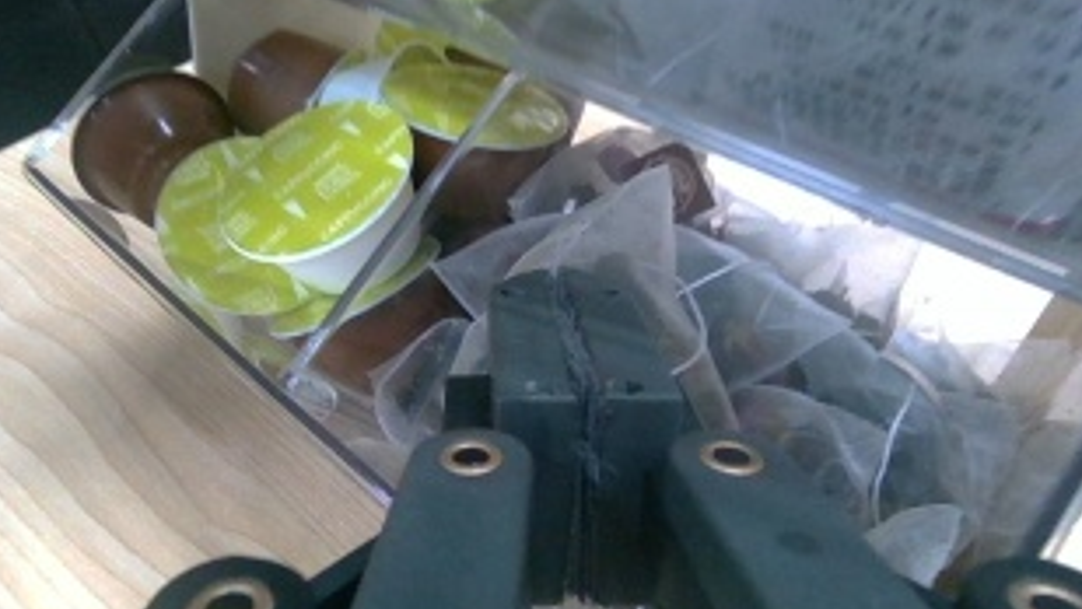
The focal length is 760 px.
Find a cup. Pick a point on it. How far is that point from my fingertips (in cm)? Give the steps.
Where the fingertips would meet: pixel (549, 334), depth ≈ 11.2 cm
Cup: pixel (159, 113), depth ≈ 23.1 cm
Forward = object depth − fingertip depth = 23.1 − 11.2 = 11.9 cm
Right of the fingertips ≈ -10.9 cm
Down from the fingertips ≈ -6.0 cm
Straight-line distance = √(forward² + right² + down²) = √(11.9² + (-10.9)² + (-6.0)²) = 17.2 cm
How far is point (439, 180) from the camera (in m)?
0.18
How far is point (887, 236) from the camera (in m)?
0.17
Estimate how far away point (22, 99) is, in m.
1.03
